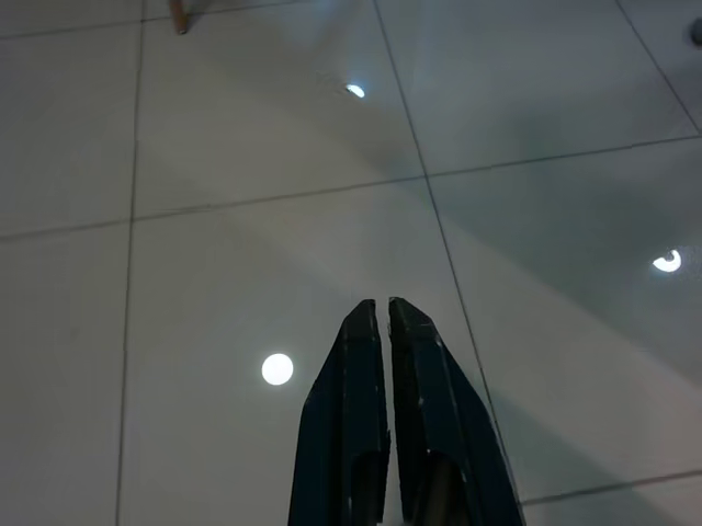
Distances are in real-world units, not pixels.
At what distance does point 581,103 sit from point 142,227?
3.093 feet

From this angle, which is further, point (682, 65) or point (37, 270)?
point (682, 65)

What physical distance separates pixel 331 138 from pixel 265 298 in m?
0.365

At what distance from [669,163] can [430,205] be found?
0.504 meters

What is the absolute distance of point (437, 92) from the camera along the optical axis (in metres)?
0.958

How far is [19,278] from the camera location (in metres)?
0.790

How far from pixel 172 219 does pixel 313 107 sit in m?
0.381

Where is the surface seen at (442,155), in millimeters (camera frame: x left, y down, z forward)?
(-184, -213, 879)

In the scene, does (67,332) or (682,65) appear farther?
(682,65)

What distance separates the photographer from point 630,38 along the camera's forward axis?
103.8 centimetres

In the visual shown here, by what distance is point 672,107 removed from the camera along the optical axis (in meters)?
0.938

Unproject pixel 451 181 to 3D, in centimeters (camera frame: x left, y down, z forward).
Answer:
(-19.6, -15.6, 85.6)

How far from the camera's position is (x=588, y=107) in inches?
36.86

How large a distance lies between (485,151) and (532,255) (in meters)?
0.234

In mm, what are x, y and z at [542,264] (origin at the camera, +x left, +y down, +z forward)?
(-352, 7, 802)

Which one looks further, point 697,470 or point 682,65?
point 682,65

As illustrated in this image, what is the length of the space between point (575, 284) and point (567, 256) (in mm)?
53

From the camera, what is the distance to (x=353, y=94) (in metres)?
0.946

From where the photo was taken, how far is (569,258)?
0.809m

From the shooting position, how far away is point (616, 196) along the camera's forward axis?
848mm

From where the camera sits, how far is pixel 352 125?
93.1cm
